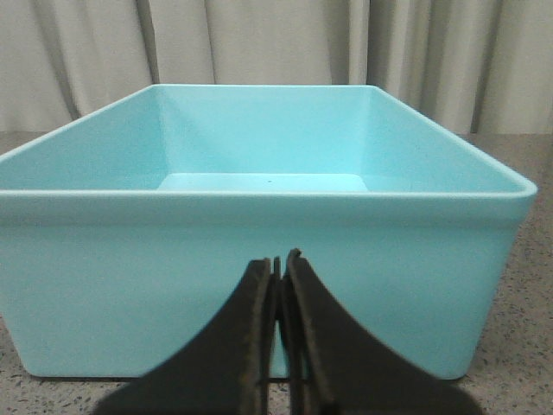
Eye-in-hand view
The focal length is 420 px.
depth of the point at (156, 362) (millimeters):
202
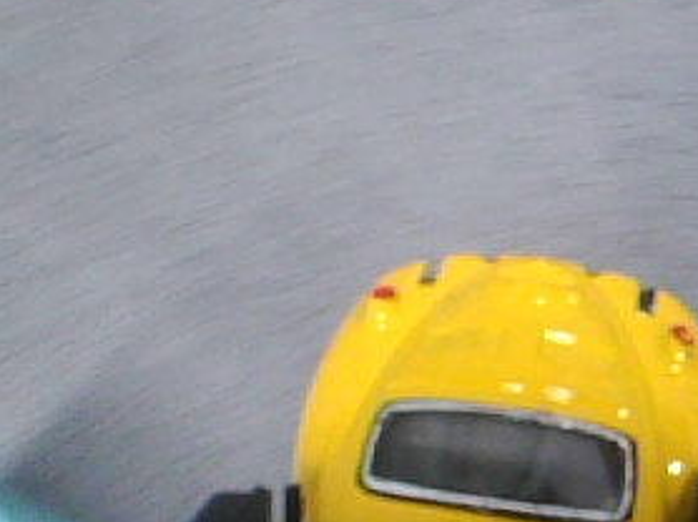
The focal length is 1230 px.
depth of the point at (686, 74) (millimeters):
356
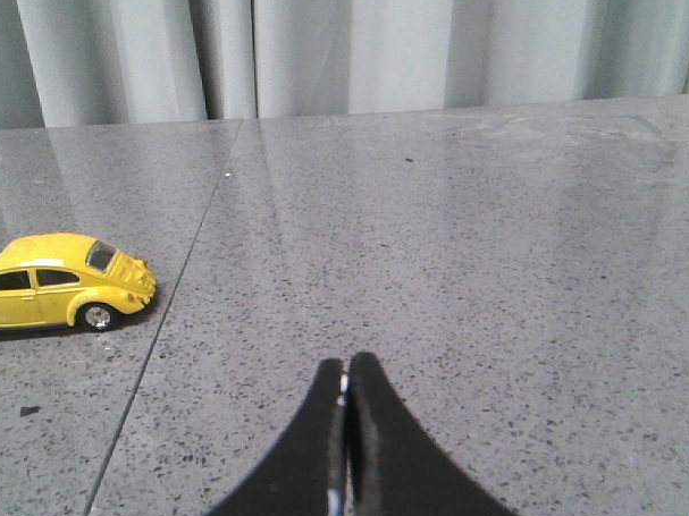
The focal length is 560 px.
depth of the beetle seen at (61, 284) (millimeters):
271
